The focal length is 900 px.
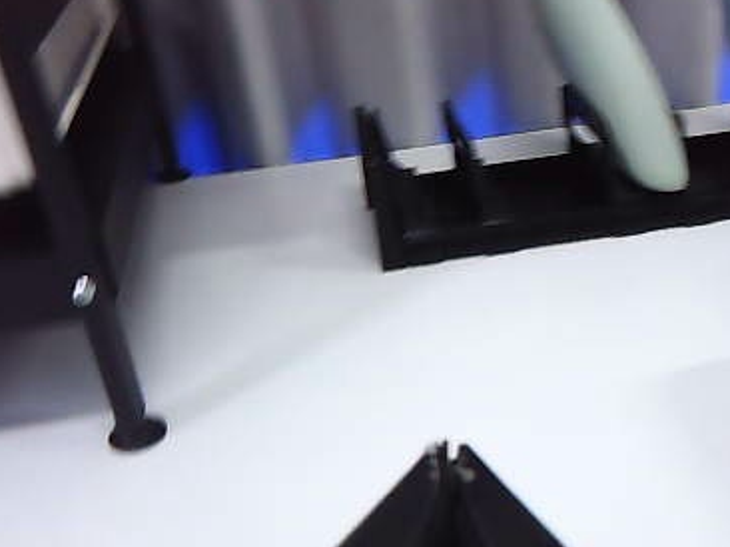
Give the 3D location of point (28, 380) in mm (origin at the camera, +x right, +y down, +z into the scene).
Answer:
(-192, 62, 543)

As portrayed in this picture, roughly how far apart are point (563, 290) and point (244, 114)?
36.5 centimetres

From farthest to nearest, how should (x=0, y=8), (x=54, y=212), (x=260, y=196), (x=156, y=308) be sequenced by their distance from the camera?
(x=260, y=196)
(x=156, y=308)
(x=54, y=212)
(x=0, y=8)

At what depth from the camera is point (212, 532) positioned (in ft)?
1.35

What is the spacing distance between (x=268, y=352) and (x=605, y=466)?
8.42 inches

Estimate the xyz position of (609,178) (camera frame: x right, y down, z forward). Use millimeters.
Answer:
(167, -65, 607)

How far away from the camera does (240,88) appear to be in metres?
0.79

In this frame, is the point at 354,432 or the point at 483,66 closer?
the point at 354,432

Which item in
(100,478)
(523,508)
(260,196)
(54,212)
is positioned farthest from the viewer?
(260,196)

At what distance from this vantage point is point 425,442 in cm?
44.6

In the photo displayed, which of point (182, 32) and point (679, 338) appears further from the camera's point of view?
point (182, 32)

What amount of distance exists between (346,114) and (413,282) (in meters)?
0.27

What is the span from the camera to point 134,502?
0.44 meters

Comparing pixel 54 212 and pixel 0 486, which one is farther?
pixel 0 486

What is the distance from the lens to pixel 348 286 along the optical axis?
59.4cm

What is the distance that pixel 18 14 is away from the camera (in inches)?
14.39

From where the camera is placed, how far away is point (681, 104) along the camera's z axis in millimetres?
828

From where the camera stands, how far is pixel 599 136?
59.6 centimetres

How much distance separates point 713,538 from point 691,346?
0.472 ft

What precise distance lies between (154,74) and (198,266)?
224 mm

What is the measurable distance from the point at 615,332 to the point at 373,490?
0.582ft

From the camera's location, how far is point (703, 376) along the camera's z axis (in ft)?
1.52

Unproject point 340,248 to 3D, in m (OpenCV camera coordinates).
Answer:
(-0.017, -0.018, 0.645)
